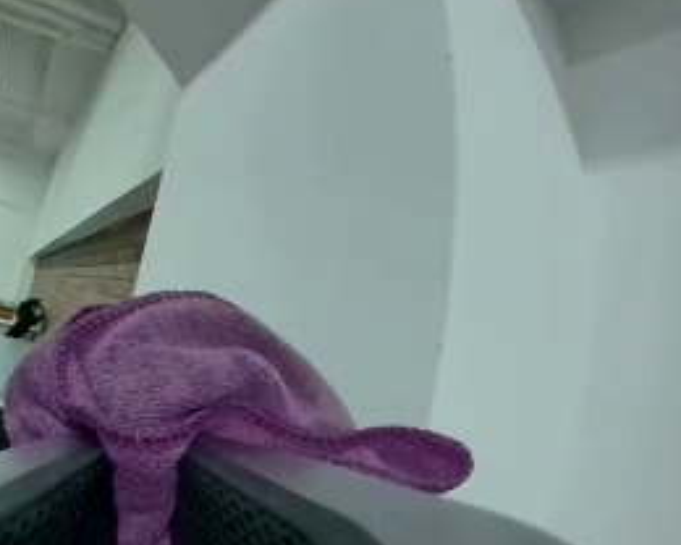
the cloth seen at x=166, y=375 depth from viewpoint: 9.5 centimetres
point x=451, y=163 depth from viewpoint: 17.4 centimetres
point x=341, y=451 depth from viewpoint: 11.7 centimetres
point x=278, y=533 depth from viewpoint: 7.1 centimetres
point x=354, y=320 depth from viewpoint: 19.1 centimetres
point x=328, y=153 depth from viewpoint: 23.3 centimetres
